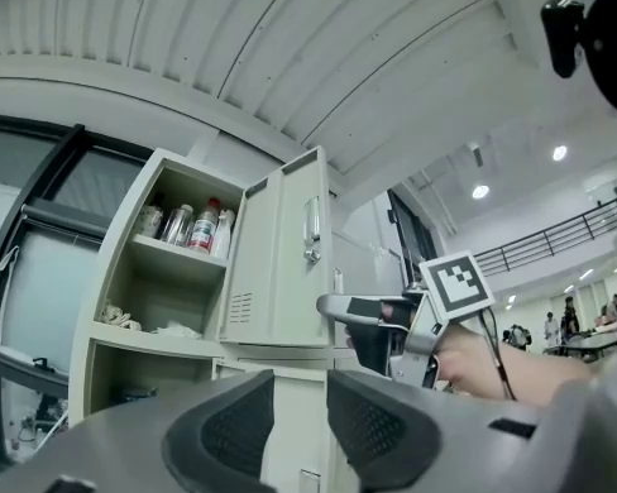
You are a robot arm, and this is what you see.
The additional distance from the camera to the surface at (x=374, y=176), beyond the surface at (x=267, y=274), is 1137mm.
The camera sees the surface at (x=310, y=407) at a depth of 203mm.
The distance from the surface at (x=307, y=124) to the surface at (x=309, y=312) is 1529mm.
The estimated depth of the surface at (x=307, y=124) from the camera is 1384mm.
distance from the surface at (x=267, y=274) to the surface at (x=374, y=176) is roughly 1429mm
